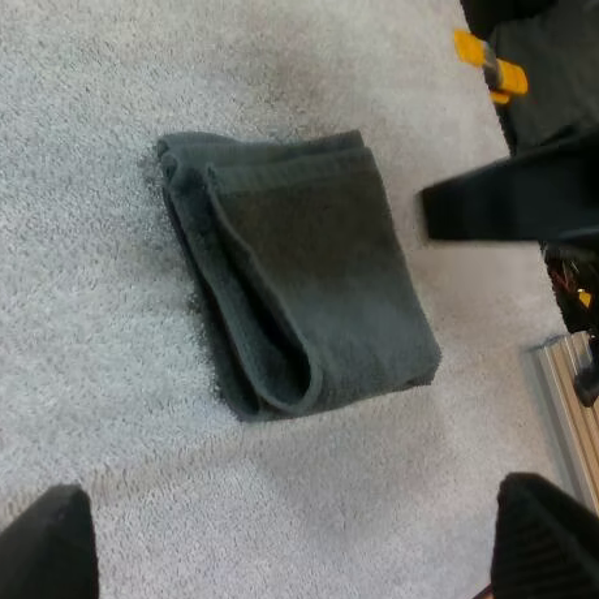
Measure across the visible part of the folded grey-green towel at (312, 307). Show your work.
Physical size ≈ 14.8 cm
Edges: (257, 143), (346, 405)
Apparent size = √((346 − 257)² + (405 − 143)²) = 277 px
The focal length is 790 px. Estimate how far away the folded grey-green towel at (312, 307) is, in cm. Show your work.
Distance = focal length × physical size ÷ apparent size = 790 × 14.8 ÷ 277 = 42.2 cm
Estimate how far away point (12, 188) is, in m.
0.317
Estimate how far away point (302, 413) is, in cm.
36.3
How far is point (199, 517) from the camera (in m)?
0.339
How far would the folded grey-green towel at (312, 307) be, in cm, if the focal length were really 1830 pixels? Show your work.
Distance = focal length × physical size ÷ apparent size = 1830 × 14.8 ÷ 277 = 97.8 cm
